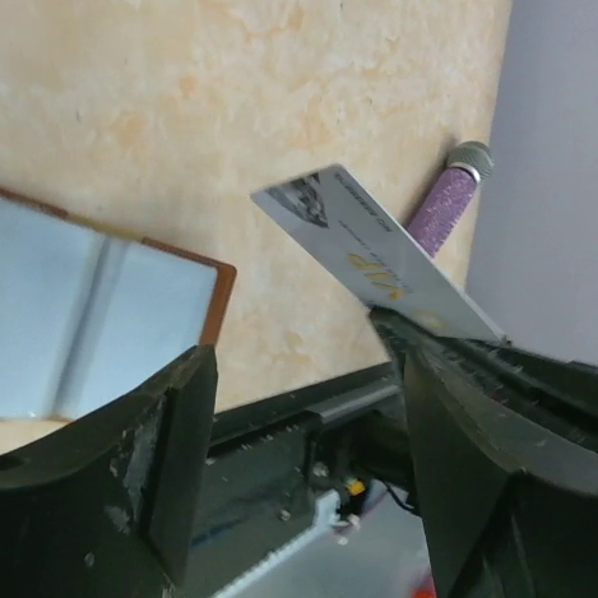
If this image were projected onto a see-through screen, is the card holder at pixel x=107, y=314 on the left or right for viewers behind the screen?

Right.

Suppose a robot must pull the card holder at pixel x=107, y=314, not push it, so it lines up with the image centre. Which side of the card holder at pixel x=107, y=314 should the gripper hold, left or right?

Right.

